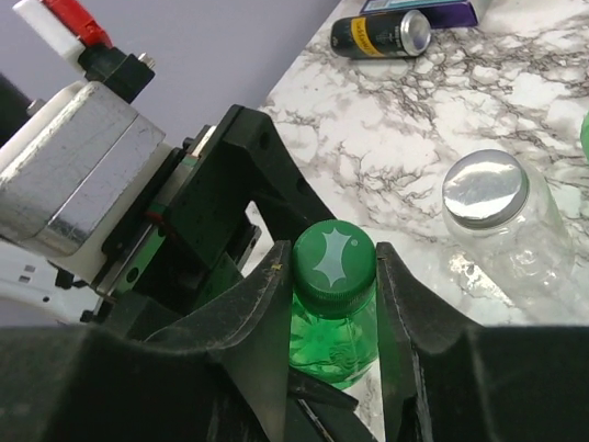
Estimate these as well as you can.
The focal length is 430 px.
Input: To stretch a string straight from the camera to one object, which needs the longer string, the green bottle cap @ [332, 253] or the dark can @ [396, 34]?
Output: the dark can
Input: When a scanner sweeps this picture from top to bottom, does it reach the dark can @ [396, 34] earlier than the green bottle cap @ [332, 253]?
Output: yes
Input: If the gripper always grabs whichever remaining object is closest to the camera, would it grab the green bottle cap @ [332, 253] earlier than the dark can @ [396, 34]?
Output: yes
